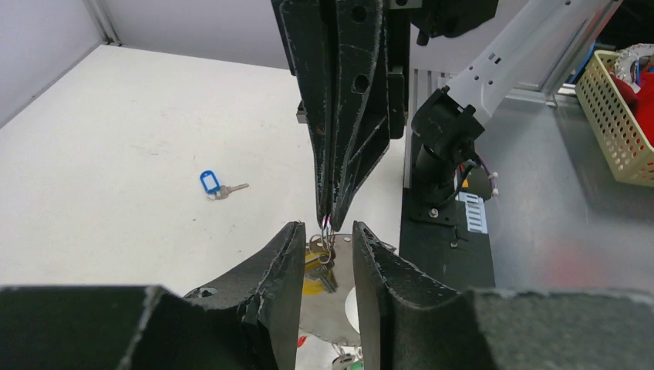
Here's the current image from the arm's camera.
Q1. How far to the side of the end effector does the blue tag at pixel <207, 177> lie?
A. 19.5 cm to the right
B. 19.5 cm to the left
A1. B.

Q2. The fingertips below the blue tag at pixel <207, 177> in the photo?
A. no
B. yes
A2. B.

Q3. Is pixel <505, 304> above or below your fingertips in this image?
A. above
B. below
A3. B.

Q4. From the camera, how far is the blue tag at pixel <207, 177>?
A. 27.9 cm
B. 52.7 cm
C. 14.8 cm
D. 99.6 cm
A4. B.

